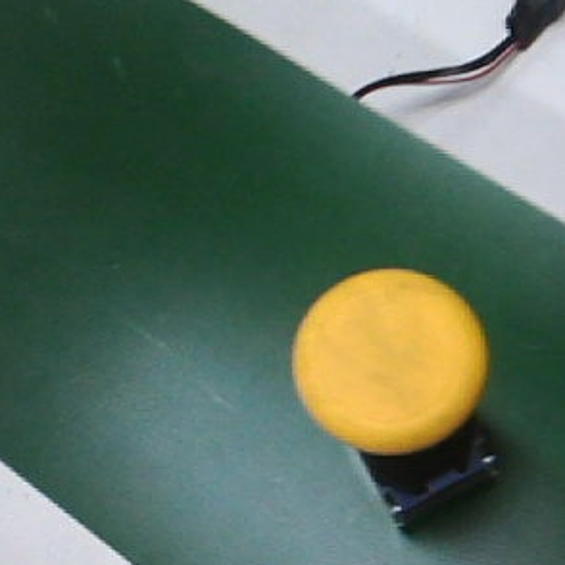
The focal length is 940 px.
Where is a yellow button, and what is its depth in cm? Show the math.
Position in the image: (393, 348)
Edges: (294, 362), (487, 362)
Size in the image = 487 - 294 = 193 px
Real size ≈ 3.5 cm
Depth = focal length · real size / size in the image = 940 · 3.5 / 193 = 17.0 cm
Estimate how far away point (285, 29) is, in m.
0.382
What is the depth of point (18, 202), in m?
0.278
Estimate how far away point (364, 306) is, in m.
0.173
